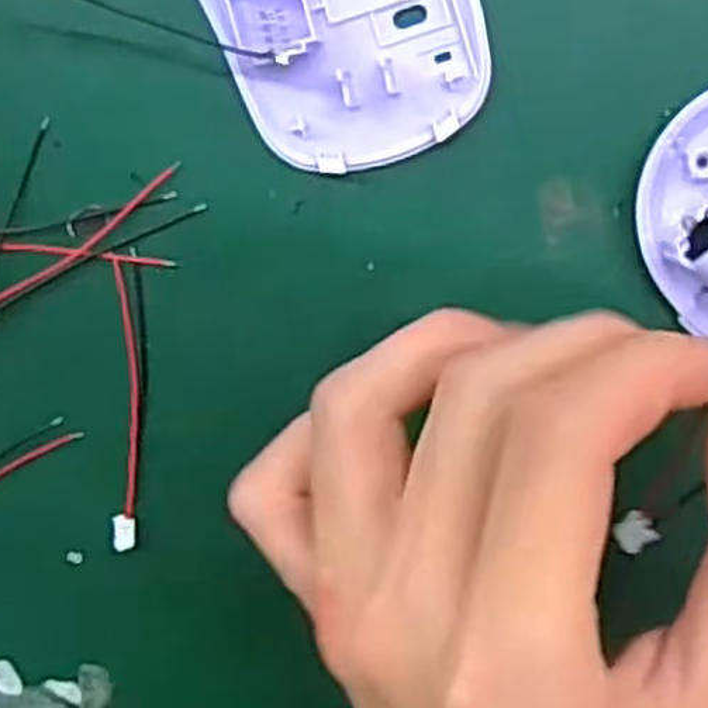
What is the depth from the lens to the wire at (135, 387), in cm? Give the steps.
Edges: (129, 263), (129, 552)
Actual size across the line of sight ≈ 6.8 cm
Apparent size = 552 - 263 = 289 px
Focal length ≈ 1040 px
Depth = focal length × actual size / apparent size = 1040 × 6.8 / 289 = 24.5 cm
